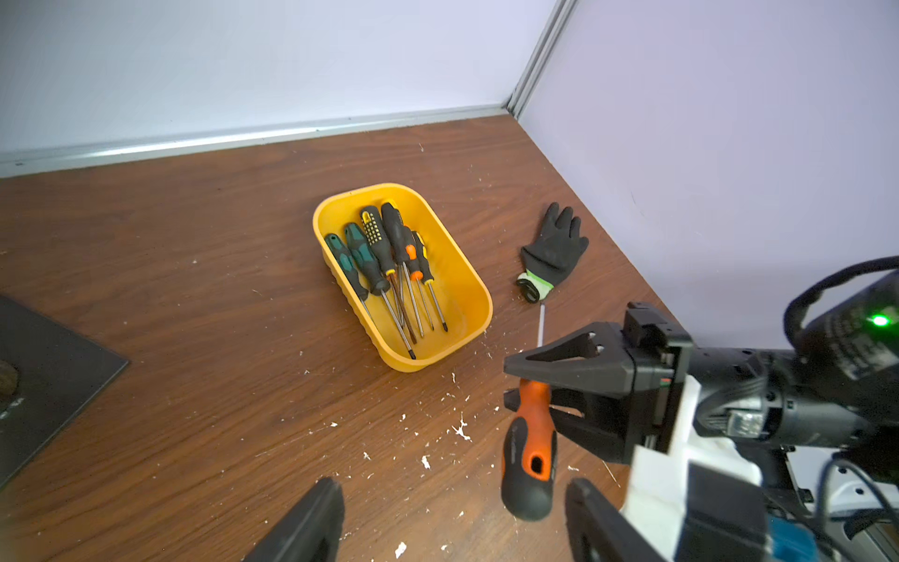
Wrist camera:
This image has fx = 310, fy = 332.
Measure how far the yellow box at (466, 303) is from the gripper's fingertips. Use cm. Just the number.
36.9
